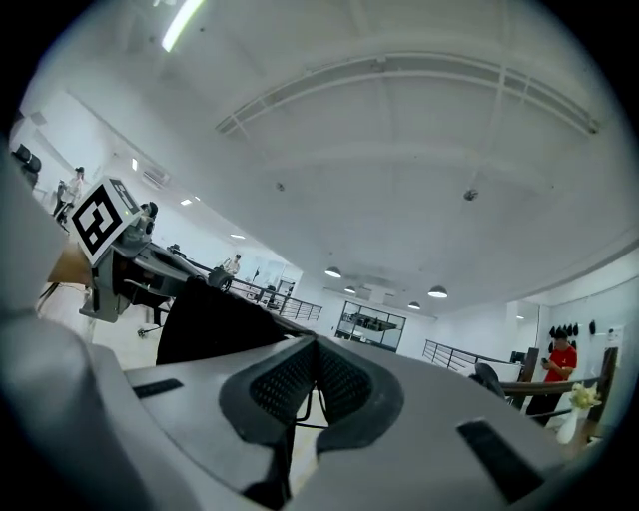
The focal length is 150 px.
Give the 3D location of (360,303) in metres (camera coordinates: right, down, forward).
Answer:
(2.055, 2.120, 7.238)

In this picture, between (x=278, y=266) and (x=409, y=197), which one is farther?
(x=278, y=266)

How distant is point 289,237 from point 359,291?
415.8 cm

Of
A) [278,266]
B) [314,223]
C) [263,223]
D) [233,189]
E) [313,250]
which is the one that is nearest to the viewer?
[233,189]

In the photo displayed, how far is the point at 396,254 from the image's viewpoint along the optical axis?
4.148 m

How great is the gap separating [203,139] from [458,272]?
22.520ft

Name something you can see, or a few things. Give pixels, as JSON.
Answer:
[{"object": "bag", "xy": [205, 320]}]

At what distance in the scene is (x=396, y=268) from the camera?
4.808m

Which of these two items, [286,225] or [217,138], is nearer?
[217,138]

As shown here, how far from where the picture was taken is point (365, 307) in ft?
23.219

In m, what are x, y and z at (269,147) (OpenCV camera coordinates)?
(-0.972, -2.199, 2.419)

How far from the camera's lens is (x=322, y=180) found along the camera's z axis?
9.364ft

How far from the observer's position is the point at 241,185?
270.0 cm

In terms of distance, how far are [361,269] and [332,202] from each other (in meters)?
3.332

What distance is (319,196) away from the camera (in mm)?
3284

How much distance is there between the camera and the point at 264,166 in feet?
8.850

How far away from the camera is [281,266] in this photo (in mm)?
6563

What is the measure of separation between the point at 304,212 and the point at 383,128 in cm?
270.7
